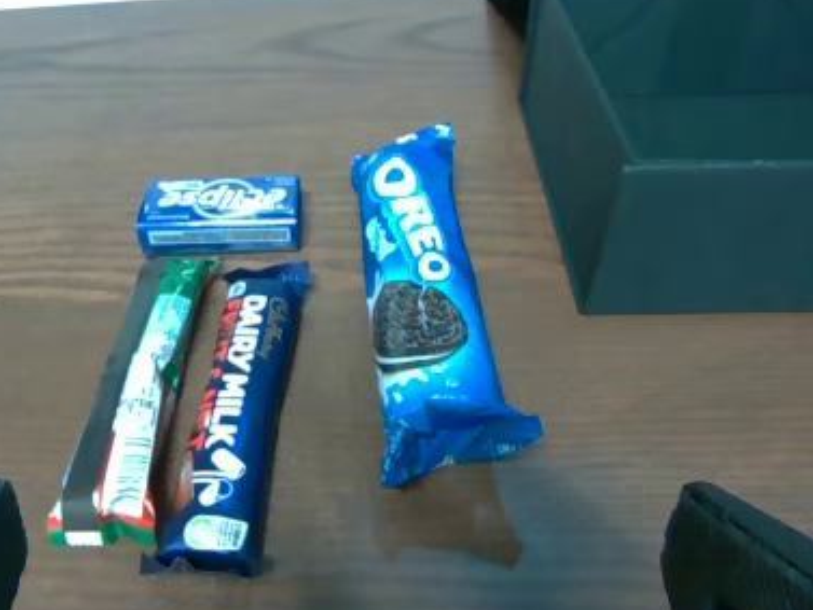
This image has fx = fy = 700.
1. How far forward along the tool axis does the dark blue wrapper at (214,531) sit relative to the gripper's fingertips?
9.4 centimetres
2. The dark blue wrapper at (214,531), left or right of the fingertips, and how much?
Left by 3.9 centimetres
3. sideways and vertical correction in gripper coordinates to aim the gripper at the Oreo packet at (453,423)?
Right by 3.8 centimetres; down by 7.4 centimetres
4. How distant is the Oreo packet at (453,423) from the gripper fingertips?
14.2 centimetres
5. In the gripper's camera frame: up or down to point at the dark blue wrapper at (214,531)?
Down
